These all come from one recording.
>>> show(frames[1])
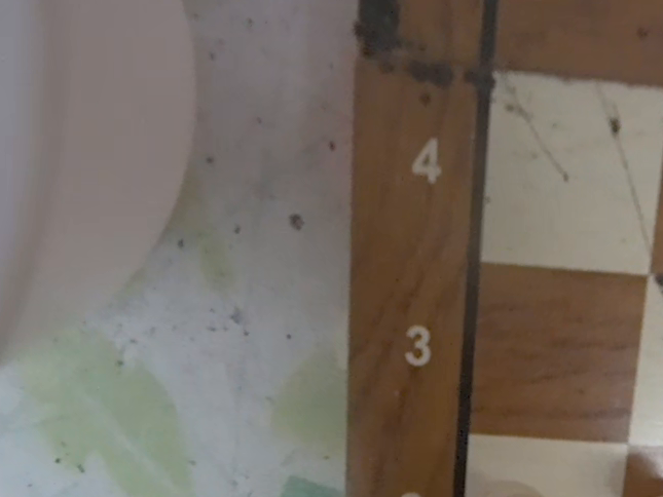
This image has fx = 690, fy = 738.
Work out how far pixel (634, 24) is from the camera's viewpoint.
Relative to the camera, pixel (634, 24) sits at a depth of 9.5 centimetres.
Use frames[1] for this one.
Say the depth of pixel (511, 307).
The z-distance from the camera to pixel (511, 307) is 10.1 centimetres.
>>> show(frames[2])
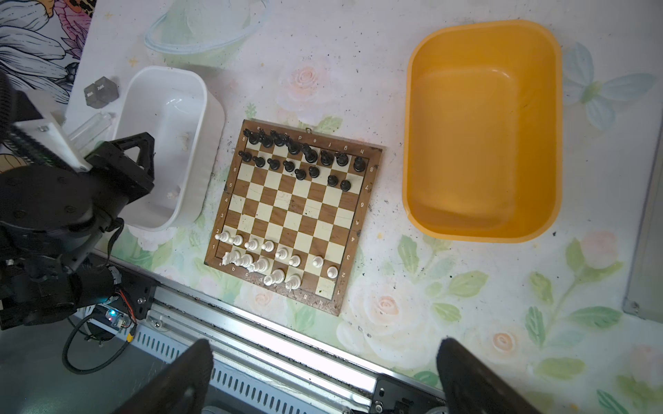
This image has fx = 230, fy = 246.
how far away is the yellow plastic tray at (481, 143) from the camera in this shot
In this image, the depth of the yellow plastic tray at (481, 143) is roughly 32.7 centimetres.
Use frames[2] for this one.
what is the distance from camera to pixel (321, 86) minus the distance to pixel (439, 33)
The difference in camera distance, pixel (321, 86) minus pixel (439, 33), is 9.9 centimetres.
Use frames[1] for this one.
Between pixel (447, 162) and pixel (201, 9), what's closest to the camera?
Of pixel (447, 162) and pixel (201, 9), nearest the camera position is pixel (447, 162).
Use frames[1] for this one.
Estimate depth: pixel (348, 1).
The camera is separated from pixel (348, 1) by 11.8 centimetres.
